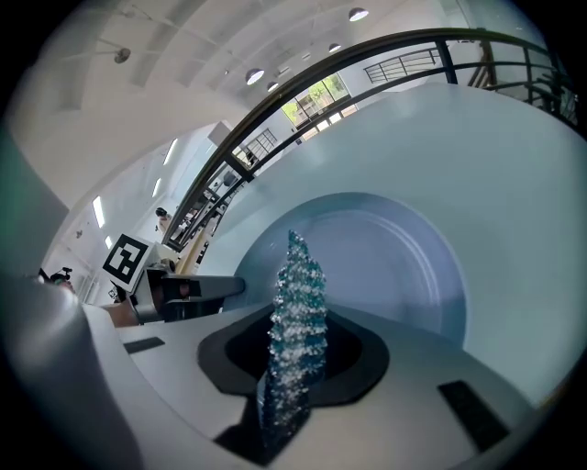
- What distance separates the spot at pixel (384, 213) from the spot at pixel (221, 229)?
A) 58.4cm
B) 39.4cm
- A
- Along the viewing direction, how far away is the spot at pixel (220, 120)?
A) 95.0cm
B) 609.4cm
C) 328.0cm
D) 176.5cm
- C
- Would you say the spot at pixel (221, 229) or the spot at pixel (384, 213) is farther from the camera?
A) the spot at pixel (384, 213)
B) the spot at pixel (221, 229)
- B
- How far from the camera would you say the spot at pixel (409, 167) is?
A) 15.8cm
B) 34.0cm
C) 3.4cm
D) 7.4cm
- A
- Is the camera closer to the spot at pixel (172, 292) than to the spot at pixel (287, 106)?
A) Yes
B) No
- A
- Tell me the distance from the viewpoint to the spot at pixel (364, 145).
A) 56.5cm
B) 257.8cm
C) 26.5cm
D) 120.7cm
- C
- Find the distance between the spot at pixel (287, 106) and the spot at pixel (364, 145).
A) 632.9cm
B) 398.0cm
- A
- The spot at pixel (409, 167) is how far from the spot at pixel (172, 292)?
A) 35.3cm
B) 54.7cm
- A
